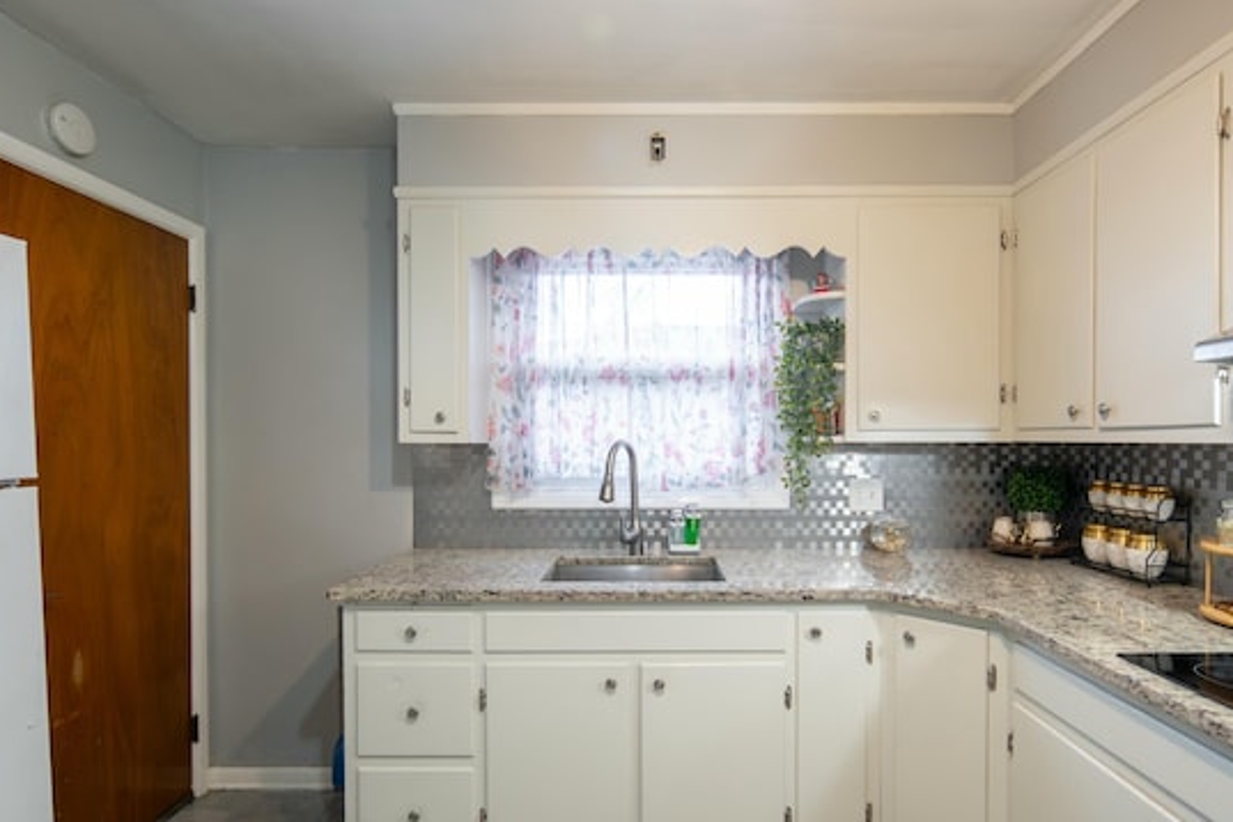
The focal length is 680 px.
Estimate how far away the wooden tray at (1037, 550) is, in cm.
230.6
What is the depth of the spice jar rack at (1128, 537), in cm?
192.4
